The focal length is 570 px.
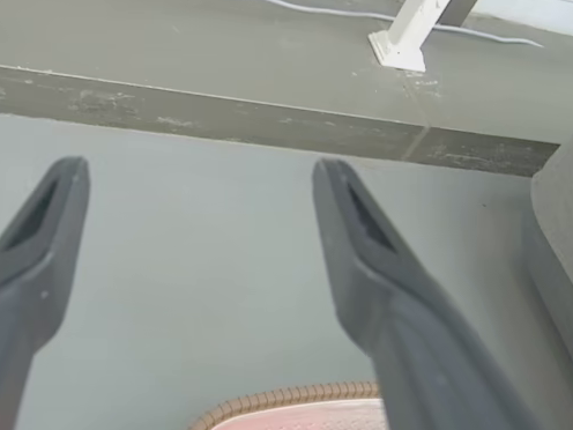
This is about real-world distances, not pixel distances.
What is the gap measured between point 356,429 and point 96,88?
0.438 m

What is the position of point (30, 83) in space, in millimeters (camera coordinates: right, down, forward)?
(-292, -149, 597)

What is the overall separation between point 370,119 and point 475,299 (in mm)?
245

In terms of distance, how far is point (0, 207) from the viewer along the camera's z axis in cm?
55.3

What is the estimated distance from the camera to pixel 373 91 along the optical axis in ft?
2.562

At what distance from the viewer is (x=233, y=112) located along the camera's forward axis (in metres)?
0.692

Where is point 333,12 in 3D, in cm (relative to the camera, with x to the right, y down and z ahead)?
(7.4, -31.6, 87.3)

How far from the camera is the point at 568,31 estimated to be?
1.112 meters

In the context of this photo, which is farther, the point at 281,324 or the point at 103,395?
the point at 281,324

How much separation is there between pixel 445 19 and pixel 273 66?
403mm

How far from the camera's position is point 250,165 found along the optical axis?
28.14 inches

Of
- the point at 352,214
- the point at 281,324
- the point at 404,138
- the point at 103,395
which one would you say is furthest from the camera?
the point at 404,138

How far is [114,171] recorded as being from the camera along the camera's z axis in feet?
2.082

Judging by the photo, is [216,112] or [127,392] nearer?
[127,392]

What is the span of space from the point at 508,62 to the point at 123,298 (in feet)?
2.402

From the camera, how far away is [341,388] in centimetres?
43.6

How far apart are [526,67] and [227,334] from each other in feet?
2.285

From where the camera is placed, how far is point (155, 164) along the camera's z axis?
2.173ft

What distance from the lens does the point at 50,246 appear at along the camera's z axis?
0.083 m

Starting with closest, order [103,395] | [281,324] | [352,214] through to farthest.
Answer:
[352,214], [103,395], [281,324]

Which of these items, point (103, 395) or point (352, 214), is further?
point (103, 395)

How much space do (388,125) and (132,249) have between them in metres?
0.374

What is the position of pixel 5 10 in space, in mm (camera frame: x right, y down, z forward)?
(-346, -252, 628)
